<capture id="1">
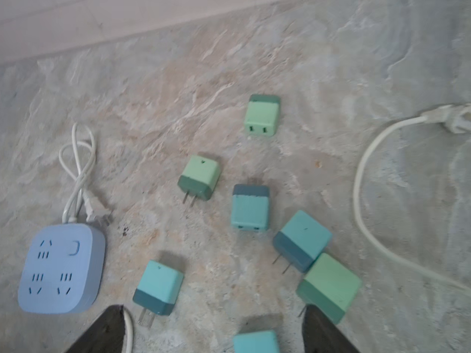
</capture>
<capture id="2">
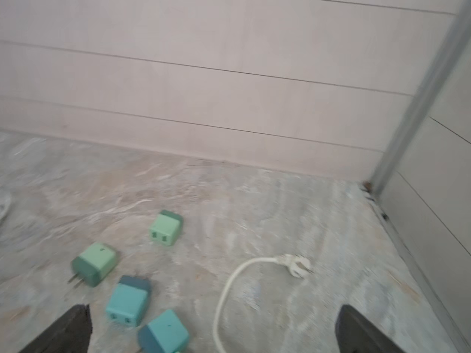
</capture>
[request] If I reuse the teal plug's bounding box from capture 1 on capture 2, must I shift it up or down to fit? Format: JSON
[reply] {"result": "down"}
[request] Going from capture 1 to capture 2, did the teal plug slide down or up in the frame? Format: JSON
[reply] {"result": "down"}
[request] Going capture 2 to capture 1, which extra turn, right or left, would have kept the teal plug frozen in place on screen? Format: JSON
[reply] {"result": "right"}
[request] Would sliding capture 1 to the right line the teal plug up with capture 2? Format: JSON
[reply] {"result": "no"}
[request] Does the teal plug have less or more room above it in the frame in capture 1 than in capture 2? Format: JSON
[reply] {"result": "less"}
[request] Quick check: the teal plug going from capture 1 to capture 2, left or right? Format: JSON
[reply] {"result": "left"}
